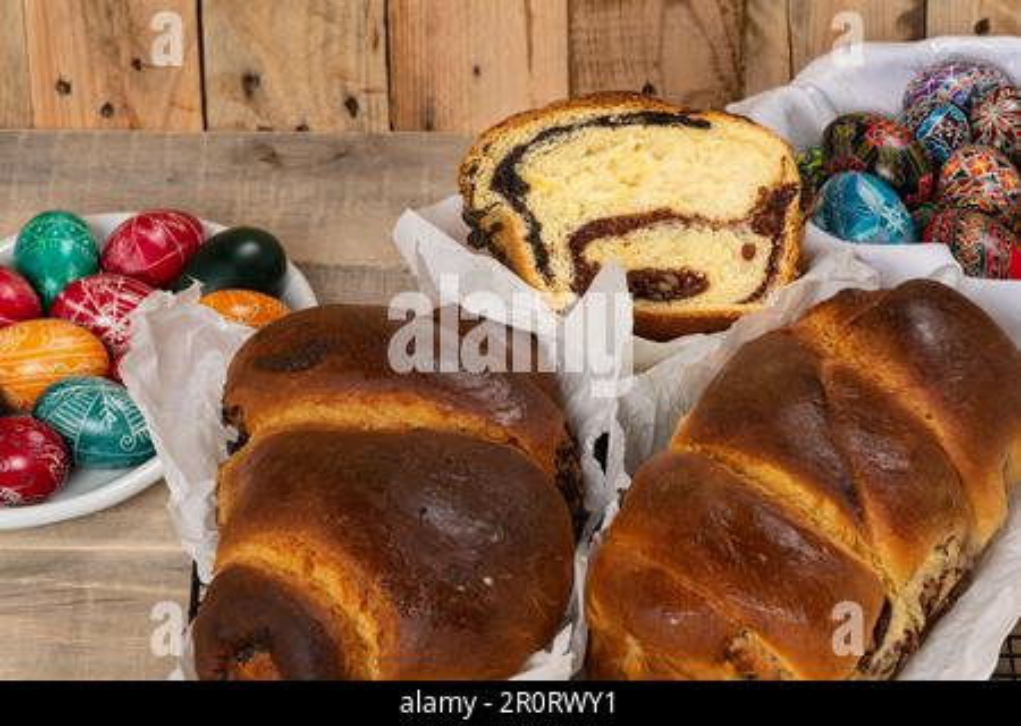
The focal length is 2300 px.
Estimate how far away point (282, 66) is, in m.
1.303
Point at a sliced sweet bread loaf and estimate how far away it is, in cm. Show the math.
Pixel: (638, 207)
Endpoints: (461, 175), (797, 234)
Span in pixels = √((797 − 461)² + (234 − 175)²) = 341 px
True span ≈ 15.5 cm
Distance from the camera = focal length × true span ÷ span in pixels = 2300 × 15.5 ÷ 341 = 104.5 cm
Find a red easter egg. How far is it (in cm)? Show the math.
Pixel: (153, 246)
Endpoints: (100, 264), (200, 230)
Span in pixels = √((200 − 100)² + (264 − 230)²) = 106 px
True span ≈ 5.3 cm
Distance from the camera = focal length × true span ÷ span in pixels = 2300 × 5.3 ÷ 106 = 115.0 cm
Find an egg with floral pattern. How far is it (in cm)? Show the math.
Pixel: (96, 423)
Endpoints: (46, 391), (150, 457)
Span in pixels = √((150 − 46)² + (457 − 391)²) = 123 px
True span ≈ 5.6 cm
Distance from the camera = focal length × true span ÷ span in pixels = 2300 × 5.6 ÷ 123 = 104.7 cm
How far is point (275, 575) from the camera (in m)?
0.847
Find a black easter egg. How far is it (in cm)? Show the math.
Pixel: (237, 264)
Endpoints: (184, 268), (287, 257)
Span in pixels = √((287 − 184)² + (268 − 257)²) = 104 px
True span ≈ 5.1 cm
Distance from the camera = focal length × true span ÷ span in pixels = 2300 × 5.1 ÷ 104 = 112.8 cm
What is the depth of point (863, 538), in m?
0.865
